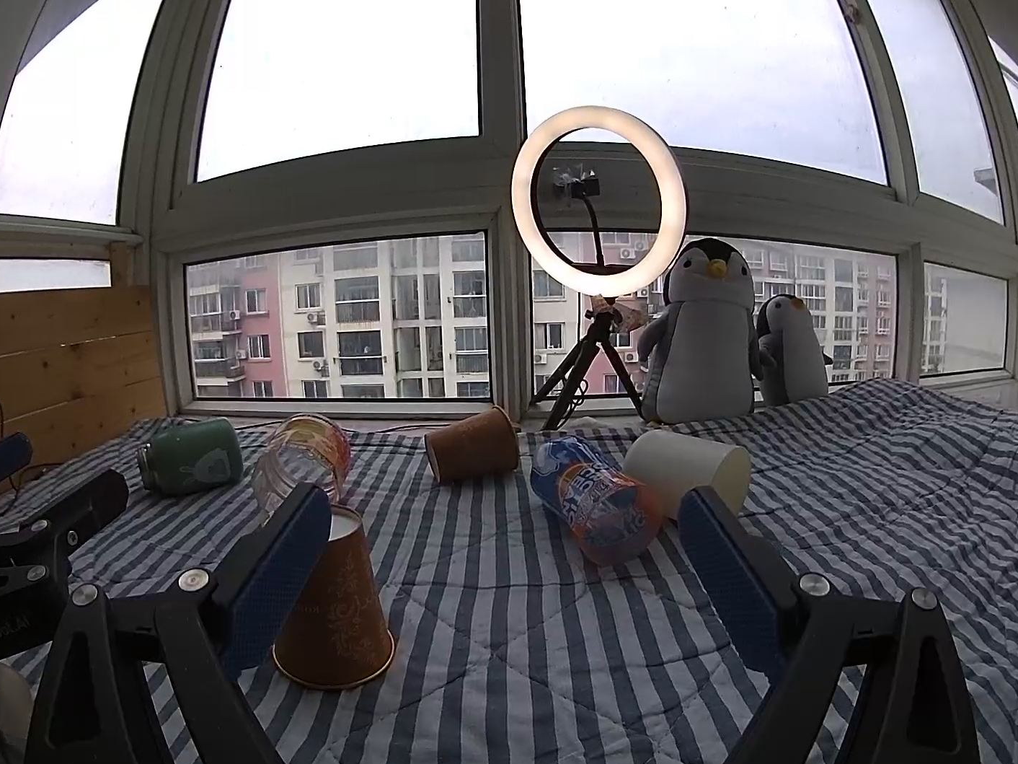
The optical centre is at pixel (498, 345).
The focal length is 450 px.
Prompt: Can you work out the 3D position of the brown paper cup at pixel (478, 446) relative to the camera? Please use x right, y down, z forward and give the numbers in inches.
Response: (-0.9, 3.4, 17.9)

Prompt: Assuming the axes x right, y down, z forward, what is the location of the green steel flask in inches relative to the camera?
Response: (-13.4, 4.1, 15.1)

